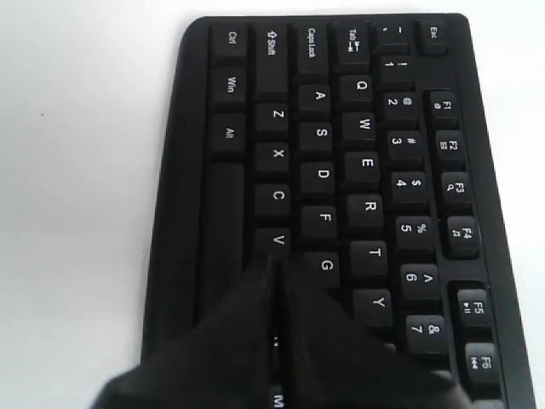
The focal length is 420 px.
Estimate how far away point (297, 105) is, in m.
0.186
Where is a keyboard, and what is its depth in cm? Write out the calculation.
Position in the image: (326, 140)
Endpoints: (156, 211), (500, 211)
Size in pixels = 500 - 156 = 344 px
Actual size ~ 14.3 cm
Distance = focal length * actual size / size in pixels = 420 * 14.3 / 344 = 17.5 cm
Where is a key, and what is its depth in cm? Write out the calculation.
Position in the image: (271, 34)
Endpoints: (255, 62), (287, 62)
Size in pixels = 287 - 255 = 32 px
Actual size ~ 1.4 cm
Distance = focal length * actual size / size in pixels = 420 * 1.4 / 32 = 18.4 cm
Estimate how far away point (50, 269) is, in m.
0.181
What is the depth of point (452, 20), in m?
0.203
